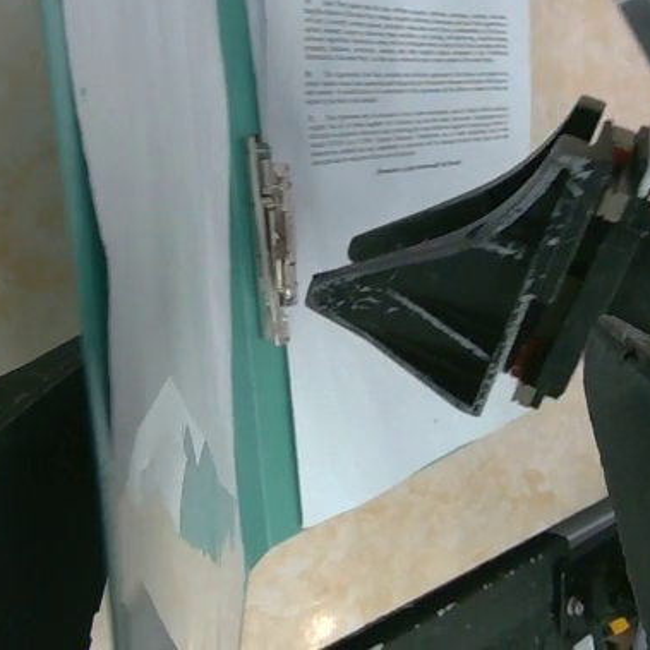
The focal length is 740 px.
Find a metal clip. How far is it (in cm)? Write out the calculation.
Location: (268, 174)
Edge pixels: (267, 147), (284, 345)
Size in the image = sqrt((284 - 267)**2 + (345 - 147)**2) = 199 px
Actual size ~ 9.7 cm
Distance from the camera = focal length * actual size / size in the image = 740 * 9.7 / 199 = 36.1 cm
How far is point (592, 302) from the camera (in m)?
0.243
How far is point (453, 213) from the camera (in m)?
0.311
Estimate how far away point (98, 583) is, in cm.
11.9
